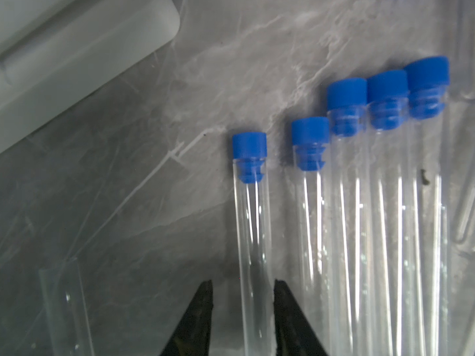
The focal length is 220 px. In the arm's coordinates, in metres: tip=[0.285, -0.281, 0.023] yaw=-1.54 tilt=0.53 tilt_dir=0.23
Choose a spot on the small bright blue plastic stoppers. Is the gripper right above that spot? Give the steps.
Small bright blue plastic stoppers: pixel (347, 93)
Going straight down, the gripper lands at: (250, 281)
Gap right in the image ≈ 0.041 m
Gap up in the image ≈ 0.078 m
Image right, in the arm's axes = (cos(yaw), sin(yaw)) = (cos(-1.54), sin(-1.54)) = (0.031, -1.000)
Image up, in the arm's axes = (-sin(yaw), cos(yaw)) = (1.000, 0.031)
Move = gap right * image right + gap up * image up = 0.041 * (0.031, -1.000) + 0.078 * (1.000, 0.031) = (0.079, -0.039) m
Target = tip + move = (0.285, -0.281) + (0.079, -0.039) = (0.364, -0.320) m
Length of the move = sqrt(0.079^2 + (-0.039)^2) = 0.088 m
Lined up (within 0.02 m)? 0.088 >= 0.02, so no
